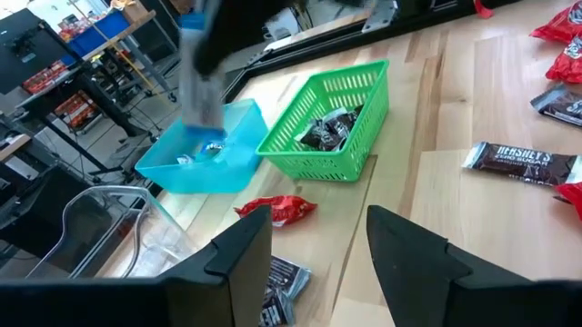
<question>What move in the gripper's own frame would carry the fingertips to the green basket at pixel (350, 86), in millimeters? Number only. Count right and up and forward as positive.</question>
<answer>+62, +22, +293</answer>
